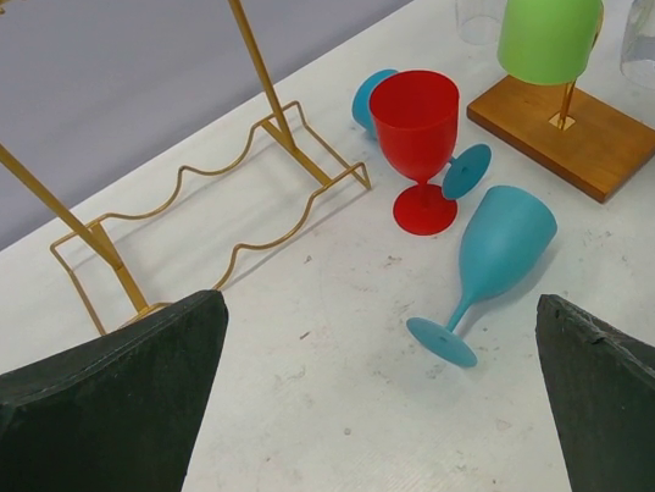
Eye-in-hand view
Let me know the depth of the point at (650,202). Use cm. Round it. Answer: approximately 56 centimetres
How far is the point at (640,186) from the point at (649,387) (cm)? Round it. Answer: approximately 59 centimetres
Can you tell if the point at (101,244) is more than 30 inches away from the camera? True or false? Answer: false
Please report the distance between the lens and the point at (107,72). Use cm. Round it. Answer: approximately 65 centimetres
